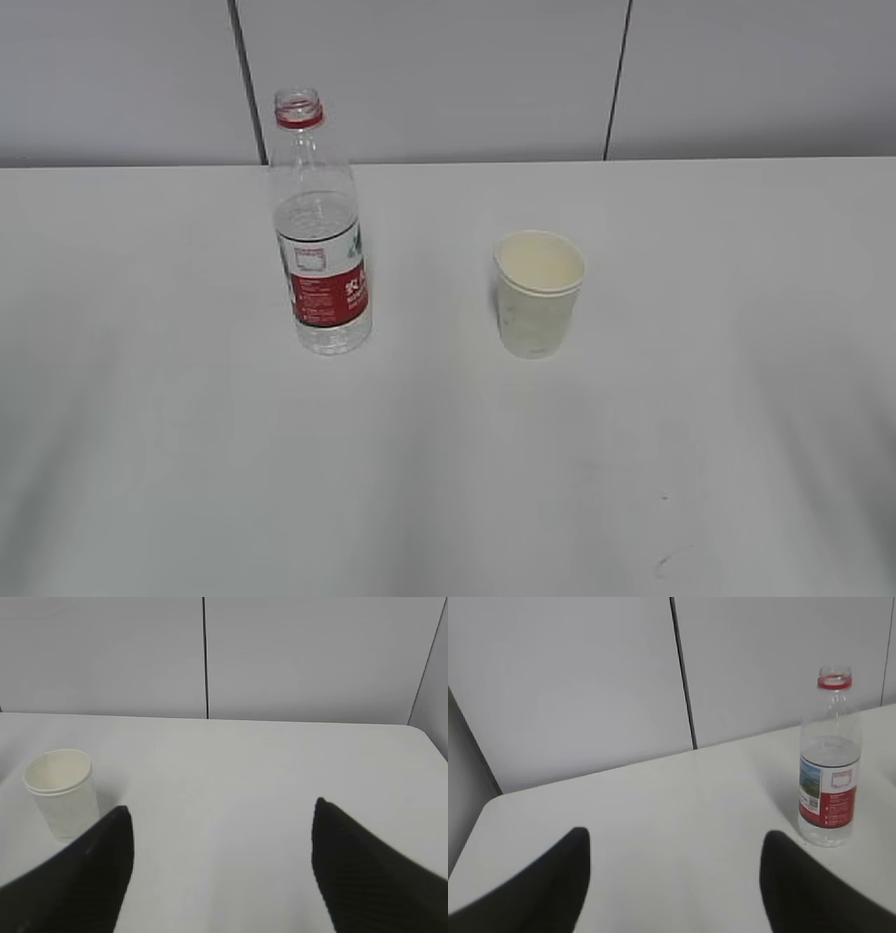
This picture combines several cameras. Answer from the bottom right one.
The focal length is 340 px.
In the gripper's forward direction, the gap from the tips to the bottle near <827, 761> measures 9.1 inches.
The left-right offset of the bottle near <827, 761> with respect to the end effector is 6.2 inches right.
